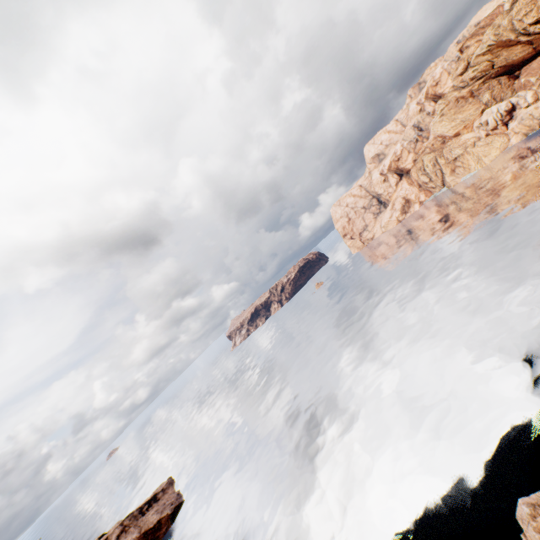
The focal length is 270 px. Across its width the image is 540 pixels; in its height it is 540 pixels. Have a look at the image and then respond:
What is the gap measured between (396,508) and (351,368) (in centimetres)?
2806

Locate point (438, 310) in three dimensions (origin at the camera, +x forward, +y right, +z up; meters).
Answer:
(47.50, 29.61, -7.20)

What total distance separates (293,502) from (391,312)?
4006cm

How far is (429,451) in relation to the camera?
28.7 m

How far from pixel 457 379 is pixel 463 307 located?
1472cm

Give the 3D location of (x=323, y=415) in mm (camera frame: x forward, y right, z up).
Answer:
(48312, 9587, -26043)

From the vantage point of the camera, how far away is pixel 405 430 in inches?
1297

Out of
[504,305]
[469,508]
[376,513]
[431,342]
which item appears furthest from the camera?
[431,342]

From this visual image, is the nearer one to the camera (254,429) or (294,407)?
(294,407)

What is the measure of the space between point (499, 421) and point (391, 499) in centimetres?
1314

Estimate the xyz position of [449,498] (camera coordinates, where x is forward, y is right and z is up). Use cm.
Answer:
(2398, 1593, -2027)

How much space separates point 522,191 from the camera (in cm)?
5928

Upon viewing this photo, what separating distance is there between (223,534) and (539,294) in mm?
57647

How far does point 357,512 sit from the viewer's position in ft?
95.9

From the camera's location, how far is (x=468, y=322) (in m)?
39.6

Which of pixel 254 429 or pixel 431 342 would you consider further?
pixel 254 429

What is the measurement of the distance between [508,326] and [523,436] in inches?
592

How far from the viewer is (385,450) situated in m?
32.9

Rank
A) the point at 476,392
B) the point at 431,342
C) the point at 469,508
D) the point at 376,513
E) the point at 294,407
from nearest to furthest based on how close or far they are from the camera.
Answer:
the point at 469,508 < the point at 376,513 < the point at 476,392 < the point at 431,342 < the point at 294,407

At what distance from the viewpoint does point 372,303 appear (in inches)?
2859

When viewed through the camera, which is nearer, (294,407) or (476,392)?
(476,392)

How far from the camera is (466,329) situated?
38875 millimetres

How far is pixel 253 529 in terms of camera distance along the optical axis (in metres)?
38.9
